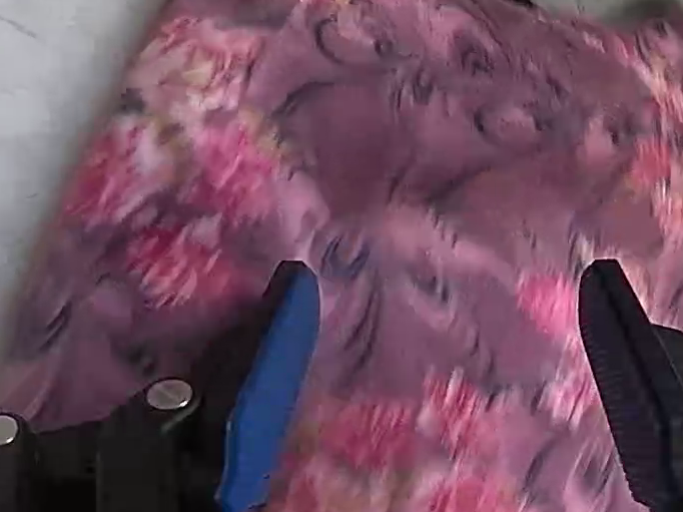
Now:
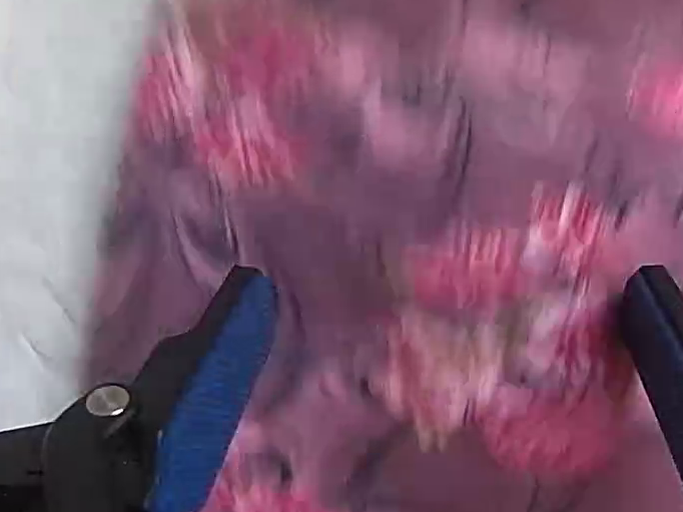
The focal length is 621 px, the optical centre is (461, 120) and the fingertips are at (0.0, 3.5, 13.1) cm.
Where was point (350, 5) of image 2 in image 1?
[301, 151]
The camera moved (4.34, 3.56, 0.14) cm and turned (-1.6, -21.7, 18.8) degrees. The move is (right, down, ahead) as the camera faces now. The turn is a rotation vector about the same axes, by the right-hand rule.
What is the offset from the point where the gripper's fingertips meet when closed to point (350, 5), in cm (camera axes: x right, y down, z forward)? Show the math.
Match in image 1: (301, 151)
Lens distortion: small
Without the rotation = (301, 151) rotated by (1.6, 21.7, -18.8) degrees = (551, 144)
Parallax in x = 551 - 350 = 201 px
Pixels from centre = 551 - 461 = 90 px
Depth = (focal length * move right - pixels from centre * move ahead) / parallax = (621 * 4.34 - 90 * 0.14) / 201 = (2695.14 - 12.6) / 201 = 2682.54 / 201 = 13.3 cm
Right of the camera = (x - centre x) * depth / focal length = (350 - 461) * 13.3 / 621 = -2.4 cm
Down from the camera = (y - centre y) * depth / focal length = (5 - 120) * 13.3 / 621 = -2.5 cm
Offset = (right, down, depth) - fingertips = (-2.4, -2.5, 13.3) - (0.0, 3.5, 13.1) = (-2.4, -6.0, 0.2) cm
Would the fingertips close on that exact spot? no
